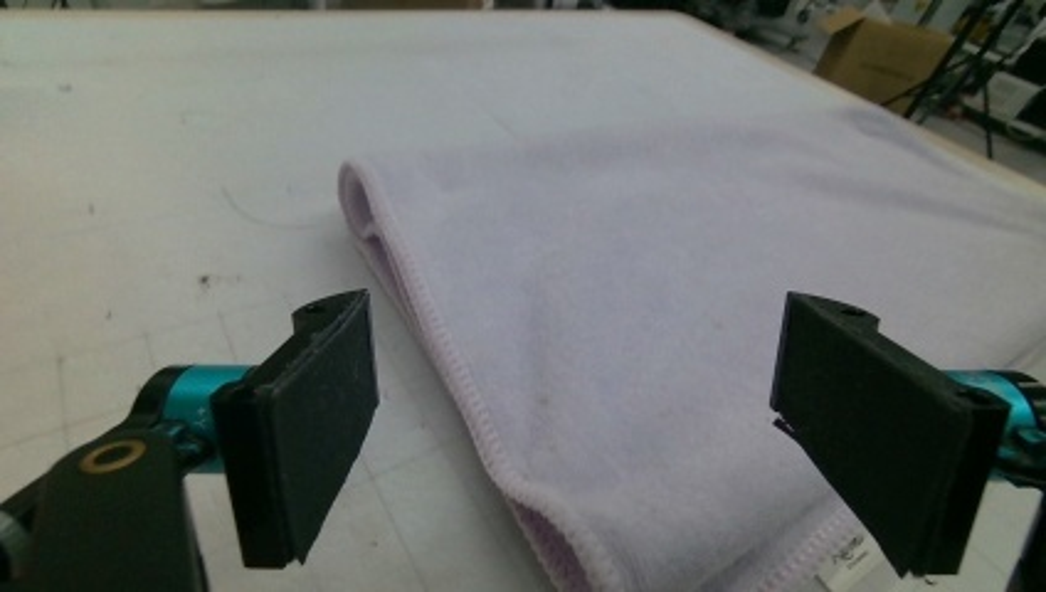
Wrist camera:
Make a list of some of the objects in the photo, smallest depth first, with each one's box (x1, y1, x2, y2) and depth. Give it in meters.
- cardboard box: [814, 7, 952, 104]; 2.309 m
- black tripod: [883, 0, 1024, 158]; 2.325 m

